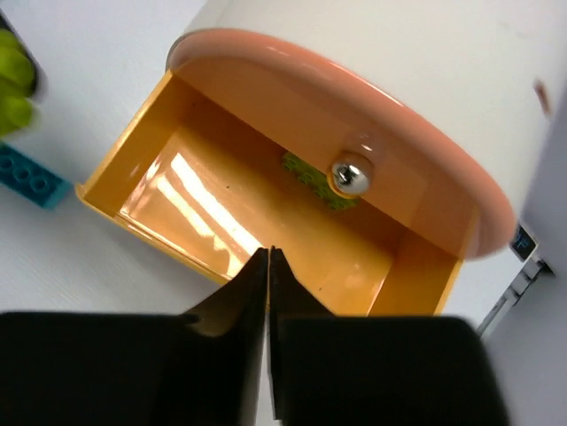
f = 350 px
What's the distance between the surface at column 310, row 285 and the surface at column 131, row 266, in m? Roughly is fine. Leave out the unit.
0.18
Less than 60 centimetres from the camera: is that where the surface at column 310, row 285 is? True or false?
True
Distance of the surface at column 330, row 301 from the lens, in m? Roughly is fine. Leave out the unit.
0.28
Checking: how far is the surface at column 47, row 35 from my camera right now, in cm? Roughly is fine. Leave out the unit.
34
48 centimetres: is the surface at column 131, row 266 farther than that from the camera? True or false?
False
